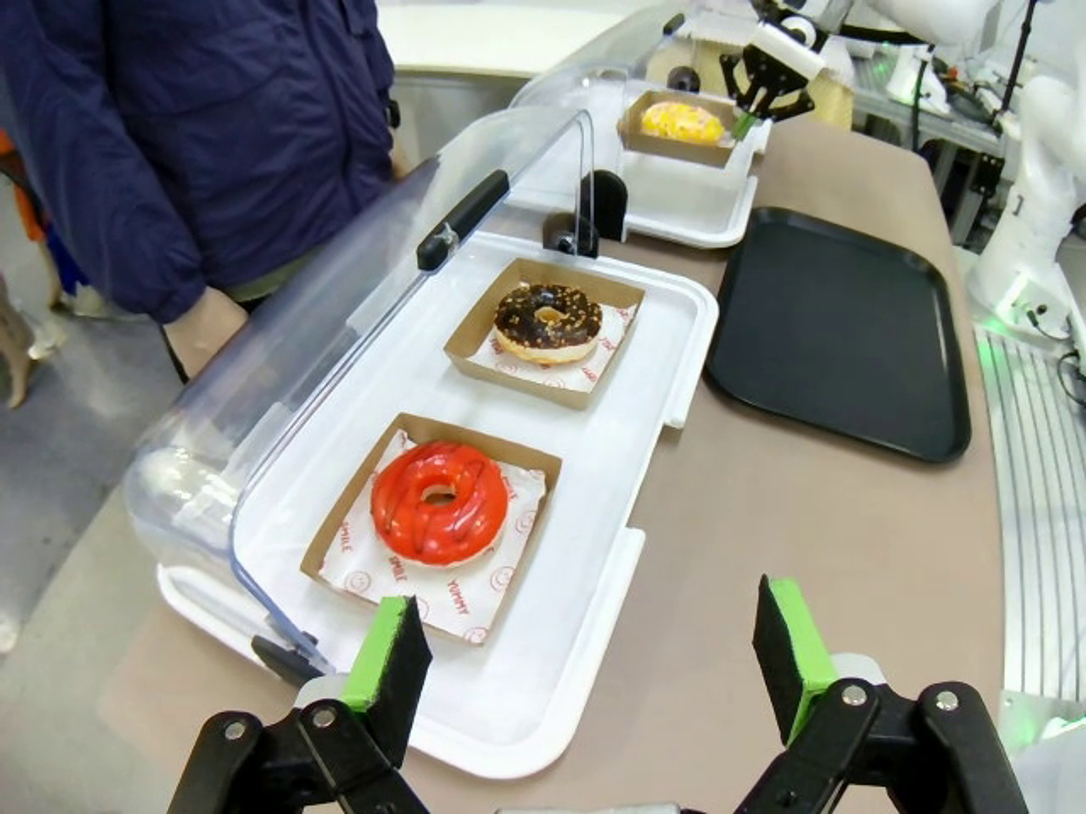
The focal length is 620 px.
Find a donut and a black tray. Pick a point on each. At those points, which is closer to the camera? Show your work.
Donut: at (438, 501), depth ≈ 40.4 cm
Black tray: at (835, 340), depth ≈ 55.5 cm
Compare the depths: 40.4 < 55.5
Closer to the camera: donut
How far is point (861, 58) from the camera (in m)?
1.724
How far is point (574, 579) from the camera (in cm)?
39.6
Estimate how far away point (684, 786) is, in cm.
30.8
